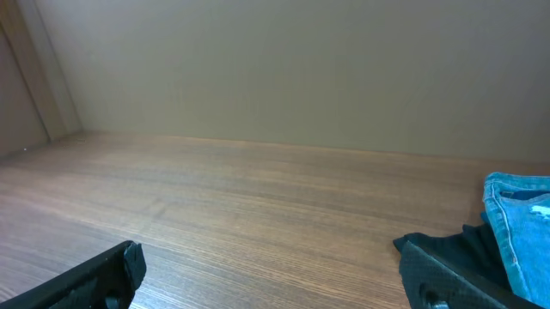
<question>Work out how far the gripper fingertips are from the light blue denim jeans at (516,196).
1) 17.3 in 2) 28.4 in</question>
<answer>1)</answer>
<question>How much more must the gripper move forward for its fingers to be level with the dark cloth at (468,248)?
1) 3.9 in 2) 2.1 in 3) 7.1 in</question>
<answer>3)</answer>
<question>quick check: the dark cloth left or right of the tool tip
1) right 2) left</question>
<answer>1)</answer>
